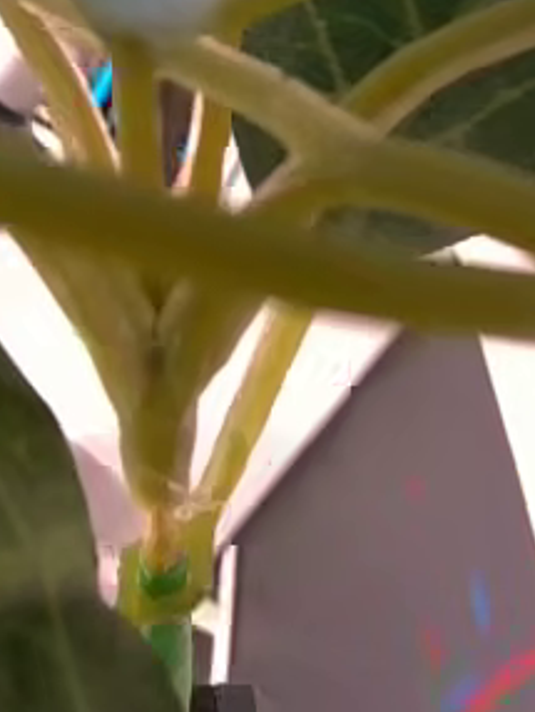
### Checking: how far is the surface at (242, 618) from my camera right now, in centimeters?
320.3 cm

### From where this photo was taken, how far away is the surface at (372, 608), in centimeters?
252.0 cm

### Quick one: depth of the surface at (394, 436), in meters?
2.788 m

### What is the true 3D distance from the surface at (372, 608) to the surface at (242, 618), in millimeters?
787 mm

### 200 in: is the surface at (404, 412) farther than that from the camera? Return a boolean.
false

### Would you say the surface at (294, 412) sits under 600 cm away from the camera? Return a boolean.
true

